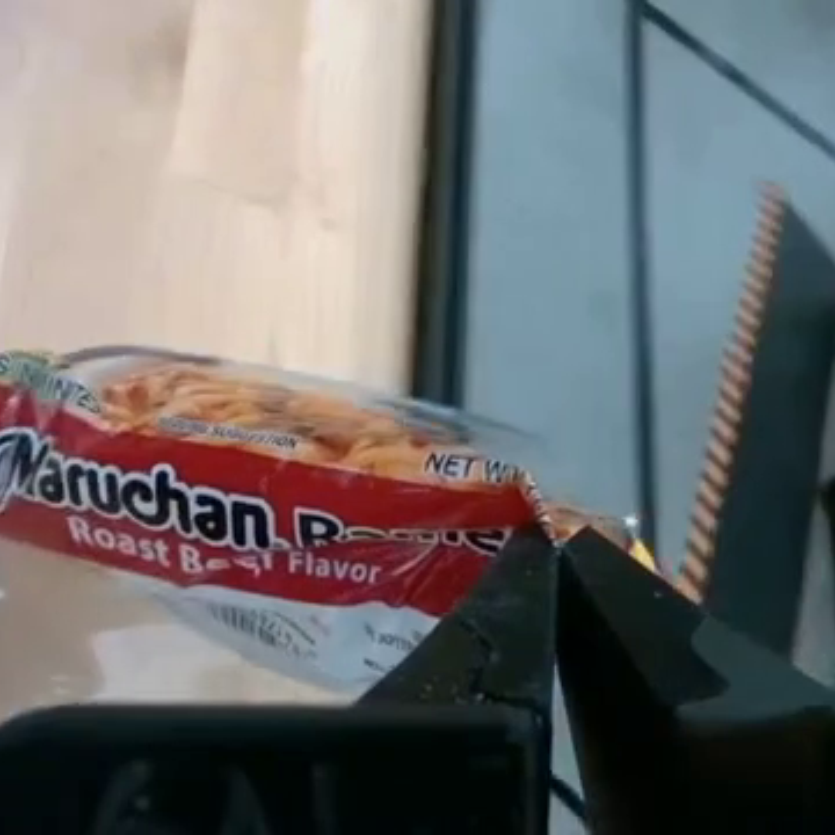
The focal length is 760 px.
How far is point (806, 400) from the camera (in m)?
2.20
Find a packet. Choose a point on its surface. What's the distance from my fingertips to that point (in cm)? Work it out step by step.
Where the fingertips would meet: pixel (545, 549), depth ≈ 10.9 cm
Packet: pixel (295, 502), depth ≈ 11.3 cm
Forward = object depth − fingertip depth = 11.3 − 10.9 = 0.4 cm
Right of the fingertips ≈ -3.7 cm
Down from the fingertips ≈ -0.6 cm
Distance = √(forward² + right² + down²) = √(0.4² + (-3.7)² + (-0.6)²) = 3.8 cm
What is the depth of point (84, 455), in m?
0.12
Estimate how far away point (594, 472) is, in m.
1.62
